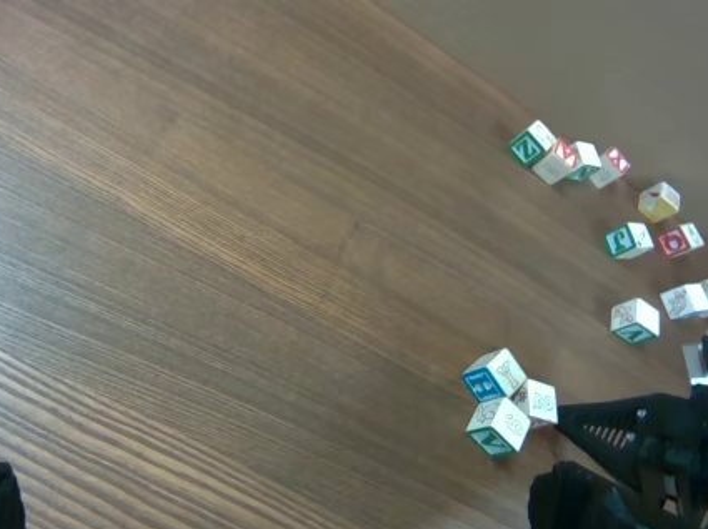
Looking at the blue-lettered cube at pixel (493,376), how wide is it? 4.0 centimeters
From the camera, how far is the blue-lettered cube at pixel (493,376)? 40.4 centimeters
